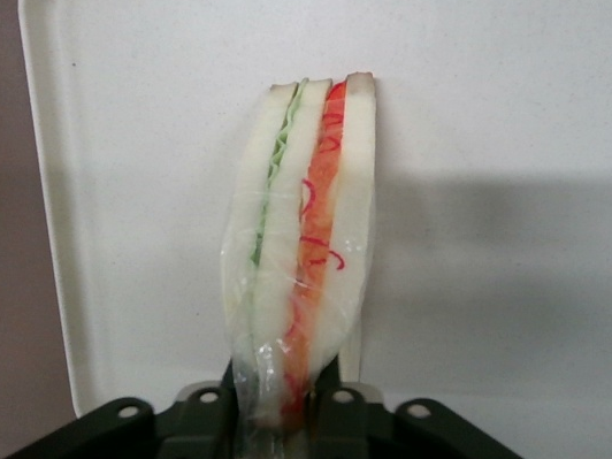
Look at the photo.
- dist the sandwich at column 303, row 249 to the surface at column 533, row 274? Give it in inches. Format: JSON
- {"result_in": 4.6}
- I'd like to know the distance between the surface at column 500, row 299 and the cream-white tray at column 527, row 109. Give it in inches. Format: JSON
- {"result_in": 3.4}
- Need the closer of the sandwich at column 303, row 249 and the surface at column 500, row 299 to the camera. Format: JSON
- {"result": "sandwich at column 303, row 249"}
